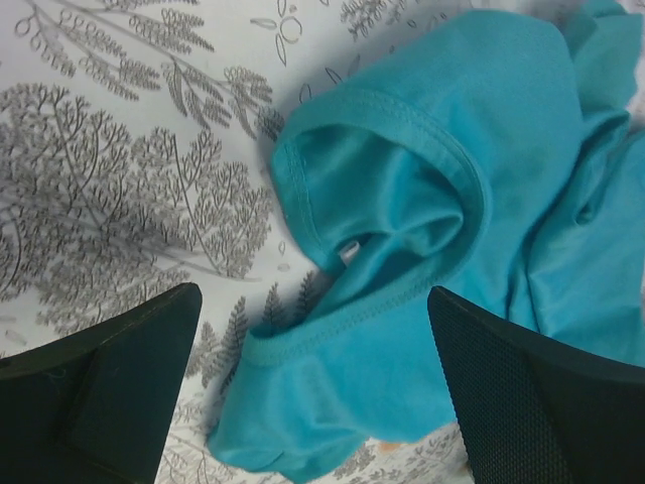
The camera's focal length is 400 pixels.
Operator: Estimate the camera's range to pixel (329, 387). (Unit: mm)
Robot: 216 mm from the camera.
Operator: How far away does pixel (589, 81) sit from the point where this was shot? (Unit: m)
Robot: 0.198 m.
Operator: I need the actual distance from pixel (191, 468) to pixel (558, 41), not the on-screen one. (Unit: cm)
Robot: My estimate is 29.6 cm.
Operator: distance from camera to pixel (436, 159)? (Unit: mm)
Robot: Depth: 157 mm.
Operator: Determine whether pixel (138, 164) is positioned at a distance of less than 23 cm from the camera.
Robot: yes
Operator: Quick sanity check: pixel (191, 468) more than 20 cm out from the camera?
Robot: yes
